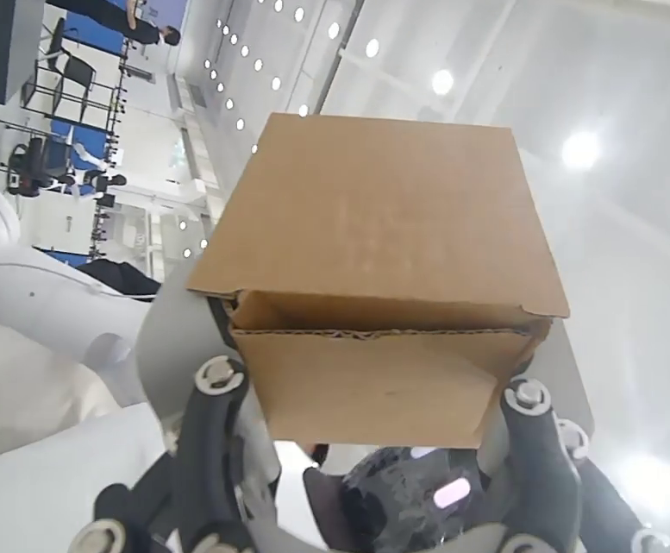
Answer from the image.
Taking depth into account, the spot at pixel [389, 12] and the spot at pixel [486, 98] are 3.0 meters apart.
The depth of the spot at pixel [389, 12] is 7.6 meters.
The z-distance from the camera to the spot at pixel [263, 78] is 9.0 meters.
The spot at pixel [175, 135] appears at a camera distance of 8.3 meters.
